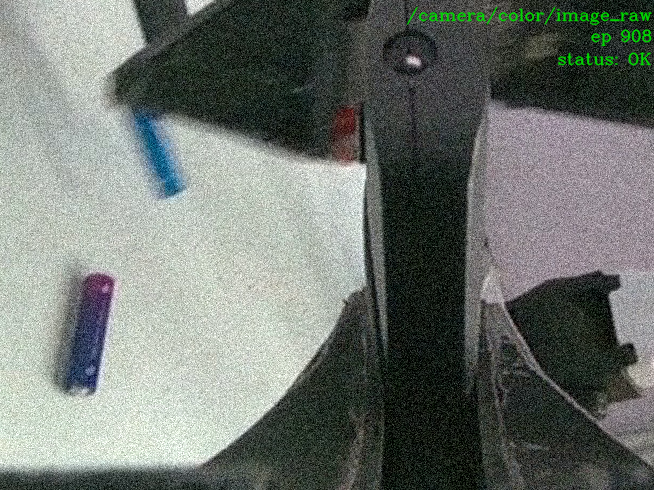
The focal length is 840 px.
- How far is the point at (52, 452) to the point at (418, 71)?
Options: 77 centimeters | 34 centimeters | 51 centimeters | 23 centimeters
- 23 centimeters
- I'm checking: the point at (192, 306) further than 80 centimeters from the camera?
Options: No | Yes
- No
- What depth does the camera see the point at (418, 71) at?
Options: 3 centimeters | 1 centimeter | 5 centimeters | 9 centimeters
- 9 centimeters
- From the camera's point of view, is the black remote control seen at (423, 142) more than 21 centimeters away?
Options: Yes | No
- No
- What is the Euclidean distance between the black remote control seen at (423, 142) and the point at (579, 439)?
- 4 centimeters
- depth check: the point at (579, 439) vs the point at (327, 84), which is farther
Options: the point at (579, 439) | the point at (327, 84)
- the point at (327, 84)
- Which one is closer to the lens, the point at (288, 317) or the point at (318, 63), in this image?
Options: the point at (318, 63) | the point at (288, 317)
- the point at (318, 63)
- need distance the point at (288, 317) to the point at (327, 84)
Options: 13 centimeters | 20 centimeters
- 20 centimeters
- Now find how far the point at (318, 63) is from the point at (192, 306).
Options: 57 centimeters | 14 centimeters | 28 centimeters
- 14 centimeters
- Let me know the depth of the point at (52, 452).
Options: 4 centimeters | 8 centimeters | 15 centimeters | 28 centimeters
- 28 centimeters
